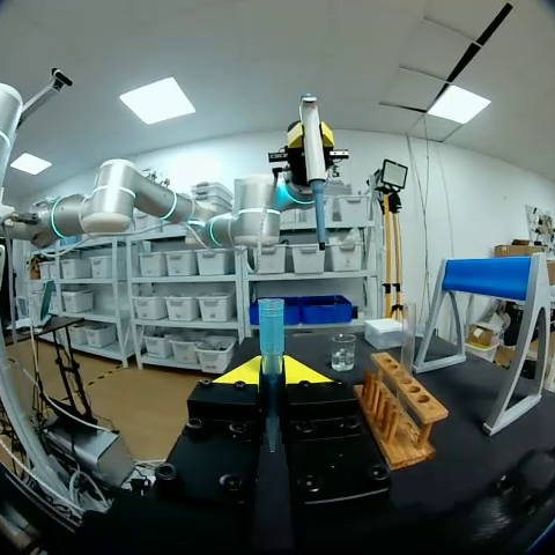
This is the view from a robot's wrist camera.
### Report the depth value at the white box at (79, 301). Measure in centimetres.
229.0

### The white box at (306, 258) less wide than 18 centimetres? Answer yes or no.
no

